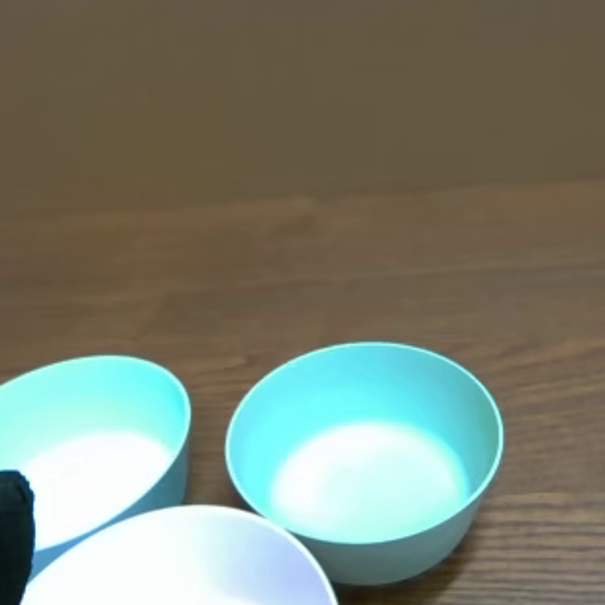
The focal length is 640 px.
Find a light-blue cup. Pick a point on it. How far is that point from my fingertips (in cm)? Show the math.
Where the fingertips would meet: at (346, 504), depth ~ 9.5 cm
Light-blue cup: at (364, 433), depth ~ 33.2 cm
Forward = object depth - fingertip depth = 33.2 - 9.5 = 23.7 cm
Right of the fingertips ~ 0.7 cm
Down from the fingertips ~ 4.6 cm
Total distance = sqrt(forward**2 + right**2 + down**2) = sqrt(23.7**2 + 0.7**2 + 4.6**2) = 24.2 cm
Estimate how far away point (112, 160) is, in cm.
59.9
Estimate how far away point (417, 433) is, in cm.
32.6
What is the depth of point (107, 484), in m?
0.32
